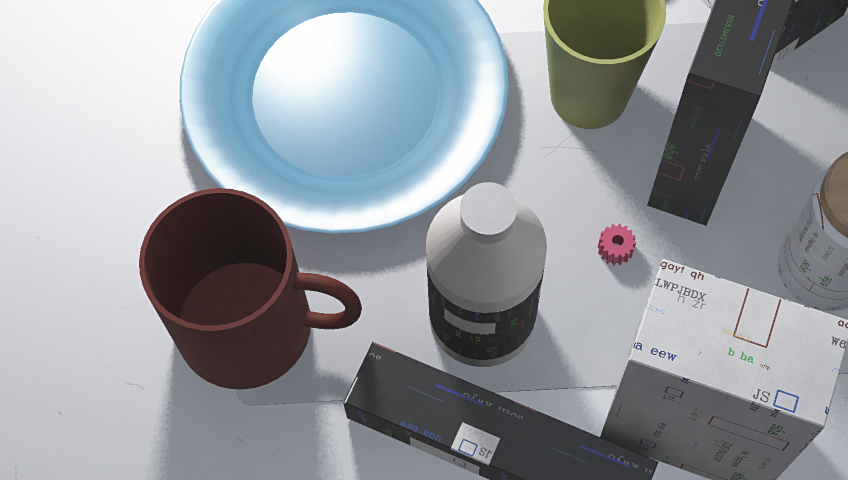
Given the plate at (344, 104) and the box at (717, 104), the farther one from the lens is the plate.
The vector from the box at (717, 104) to the bottle at (484, 275) has a length of 160 mm.
Depth-wise, of the bottle at (484, 275) and the spot at (318, 32), the nearer is the bottle at (484, 275).
